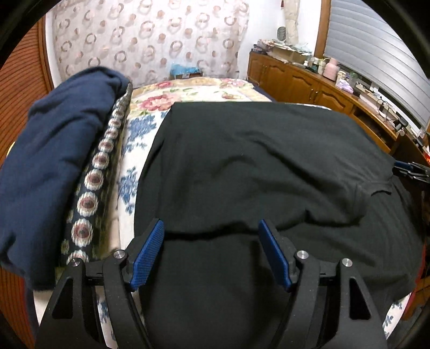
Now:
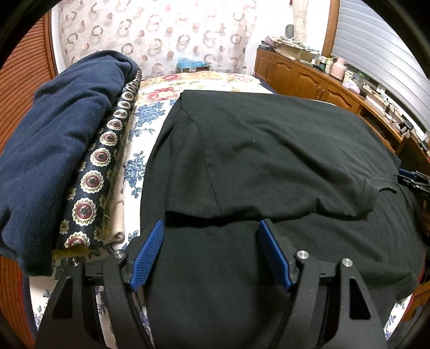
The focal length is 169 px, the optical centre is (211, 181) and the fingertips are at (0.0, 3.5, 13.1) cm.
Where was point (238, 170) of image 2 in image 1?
[227, 184]
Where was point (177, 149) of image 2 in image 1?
[167, 167]
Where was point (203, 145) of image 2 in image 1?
[192, 161]
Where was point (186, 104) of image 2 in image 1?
[176, 118]
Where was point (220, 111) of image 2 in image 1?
[210, 123]
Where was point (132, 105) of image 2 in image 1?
[122, 122]
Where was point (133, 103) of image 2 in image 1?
[124, 119]
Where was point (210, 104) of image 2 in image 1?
[200, 117]
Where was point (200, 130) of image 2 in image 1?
[189, 145]
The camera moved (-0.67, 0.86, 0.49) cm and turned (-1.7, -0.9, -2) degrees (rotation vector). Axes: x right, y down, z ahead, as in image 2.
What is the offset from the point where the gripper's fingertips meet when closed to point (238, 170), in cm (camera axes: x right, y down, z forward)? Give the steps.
In image 1: (227, 184)
Lens distortion: small
With the camera's turn undone = (227, 184) rotated by (1.7, 0.9, 2) degrees = (230, 180)
Disparity in y = 180 - 170 = 10 px
Pixels from centre = 180 - 181 = -1 px
Depth = (focal length * move down - pixels from centre * move ahead) / disparity = (169 * 0.86 - (-1) * 0.49) / 10 = (145.34 - (-0.49)) / 10 = 145.83 / 10 = 14.6 cm
Right of the camera = (x - centre x) * depth / focal length = (238 - 211) * 14.6 / 169 = 2.3 cm
Down from the camera = (y - centre y) * depth / focal length = (170 - 181) * 14.6 / 169 = -1.0 cm
Offset = (right, down, depth) - fingertips = (2.3, -1.0, 14.6) - (0.0, 3.5, 13.1) = (2.3, -4.5, 1.5) cm
Between the fingers? no
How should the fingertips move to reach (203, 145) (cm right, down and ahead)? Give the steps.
In image 1: (192, 161)
Lens distortion: small
With the camera's turn undone = (192, 161) rotated by (1.7, 0.9, 2) degrees = (195, 155)
Disparity in y = 155 - 145 = 10 px
Pixels from centre = 155 - 181 = -26 px
Depth = (focal length * move down - pixels from centre * move ahead) / disparity = (169 * 0.86 - (-26) * 0.49) / 10 = (145.34 - (-12.74)) / 10 = 158.08 / 10 = 15.8 cm
Right of the camera = (x - centre x) * depth / focal length = (203 - 211) * 15.8 / 169 = -0.7 cm
Down from the camera = (y - centre y) * depth / focal length = (145 - 181) * 15.8 / 169 = -3.4 cm
Offset = (right, down, depth) - fingertips = (-0.7, -3.4, 15.8) - (0.0, 3.5, 13.1) = (-0.7, -6.9, 2.7) cm
Between the fingers? no
